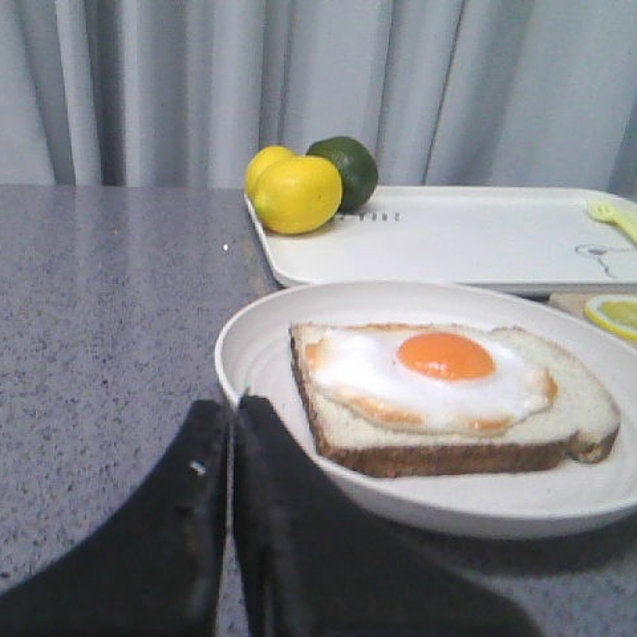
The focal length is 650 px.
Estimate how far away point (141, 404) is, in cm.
30.4
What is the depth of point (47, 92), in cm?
67.9
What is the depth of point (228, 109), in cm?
68.5
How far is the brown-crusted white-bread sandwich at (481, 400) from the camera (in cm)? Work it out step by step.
Physical span ~ 13.2 cm
Endpoints: (303, 400), (612, 400)
Apparent span = 612 - 303 = 309 px
Distance = focal length * physical span / apparent span = 650 * 13.2 / 309 = 27.8 cm
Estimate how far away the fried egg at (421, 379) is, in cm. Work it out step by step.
Physical span ~ 10.5 cm
Endpoints: (311, 376), (554, 384)
Apparent span = sqrt((554 - 311)**2 + (384 - 376)**2) = 243 px
Distance = focal length * physical span / apparent span = 650 * 10.5 / 243 = 28.1 cm
